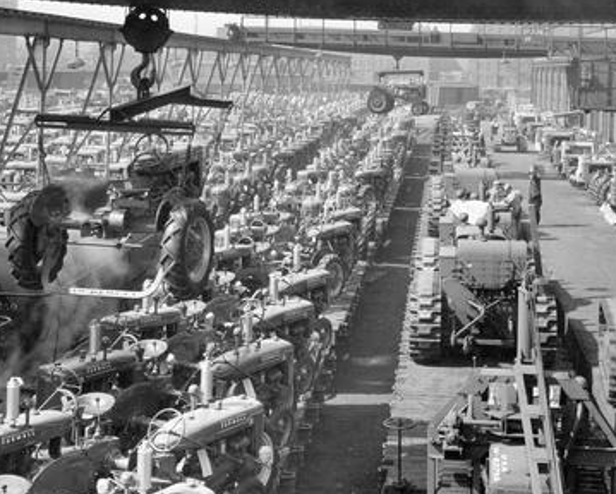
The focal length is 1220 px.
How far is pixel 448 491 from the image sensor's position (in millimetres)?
9470

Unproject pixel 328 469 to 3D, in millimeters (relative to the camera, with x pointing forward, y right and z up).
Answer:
(13758, 232, -2507)

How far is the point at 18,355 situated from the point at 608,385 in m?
7.52

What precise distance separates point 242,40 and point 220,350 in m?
22.7

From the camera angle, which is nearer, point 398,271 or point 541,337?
point 541,337

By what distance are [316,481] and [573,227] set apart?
21.6 metres

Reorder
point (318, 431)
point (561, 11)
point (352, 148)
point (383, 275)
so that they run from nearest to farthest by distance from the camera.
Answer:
point (561, 11), point (318, 431), point (383, 275), point (352, 148)

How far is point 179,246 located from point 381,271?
634 inches

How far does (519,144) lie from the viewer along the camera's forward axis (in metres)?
57.7

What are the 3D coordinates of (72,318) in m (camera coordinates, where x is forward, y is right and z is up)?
(15.72, -3.01, -0.91)

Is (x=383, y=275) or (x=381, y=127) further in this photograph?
(x=381, y=127)

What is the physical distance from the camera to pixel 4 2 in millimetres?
73690

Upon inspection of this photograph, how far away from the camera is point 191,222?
10994 millimetres

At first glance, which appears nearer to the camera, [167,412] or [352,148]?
[167,412]

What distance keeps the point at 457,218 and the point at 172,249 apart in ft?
35.1

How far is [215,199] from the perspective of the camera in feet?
84.9

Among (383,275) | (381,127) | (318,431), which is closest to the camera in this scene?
(318,431)

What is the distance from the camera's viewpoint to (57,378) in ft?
38.1

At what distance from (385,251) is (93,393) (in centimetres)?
1907

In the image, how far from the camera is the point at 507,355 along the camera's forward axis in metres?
17.6

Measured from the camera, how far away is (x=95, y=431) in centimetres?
1053

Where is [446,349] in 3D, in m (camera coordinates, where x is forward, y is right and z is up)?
(17.54, 2.00, -1.47)

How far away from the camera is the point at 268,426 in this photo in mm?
12701
